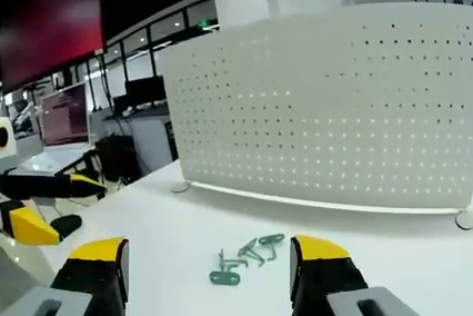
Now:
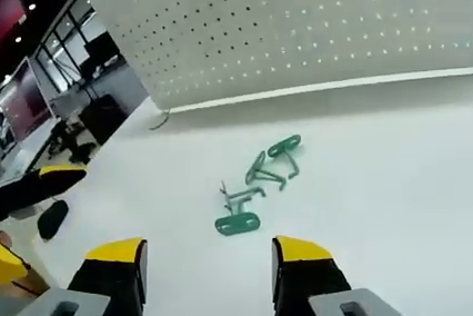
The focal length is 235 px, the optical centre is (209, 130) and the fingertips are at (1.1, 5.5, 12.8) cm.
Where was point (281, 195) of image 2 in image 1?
[258, 270]
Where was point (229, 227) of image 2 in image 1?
[218, 279]
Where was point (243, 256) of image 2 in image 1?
[226, 305]
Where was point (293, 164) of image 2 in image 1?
[273, 252]
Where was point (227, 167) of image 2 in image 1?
[226, 240]
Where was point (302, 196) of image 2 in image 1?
[274, 276]
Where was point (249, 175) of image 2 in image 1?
[241, 250]
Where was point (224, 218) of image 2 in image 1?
[217, 272]
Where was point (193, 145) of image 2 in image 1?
[204, 216]
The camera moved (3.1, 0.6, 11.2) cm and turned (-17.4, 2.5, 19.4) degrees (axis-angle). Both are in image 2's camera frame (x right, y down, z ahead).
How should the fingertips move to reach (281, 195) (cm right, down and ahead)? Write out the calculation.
Match in image 1: (258, 270)
Lens distortion: too large to triangulate
Depth by eye ≈ 23.1 cm
Right of the camera ≈ 7.5 cm
Down from the camera ≈ 6.8 cm
Offset = (right, down, depth) − fingertips = (7.5, 6.8, 23.1) − (1.1, 5.5, 12.8) = (6.4, 1.3, 10.3) cm
If I closed now, would that point be between the fingertips? no
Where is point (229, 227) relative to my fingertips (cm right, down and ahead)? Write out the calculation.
Match in image 1: (218, 279)
Lens distortion: too large to triangulate
Depth by eye ≈ 21.6 cm
Right of the camera ≈ 2.0 cm
Down from the camera ≈ 9.4 cm
Offset = (right, down, depth) − fingertips = (2.0, 9.4, 21.6) − (1.1, 5.5, 12.8) = (0.9, 3.9, 8.8) cm
If I closed now, would that point be between the fingertips? no
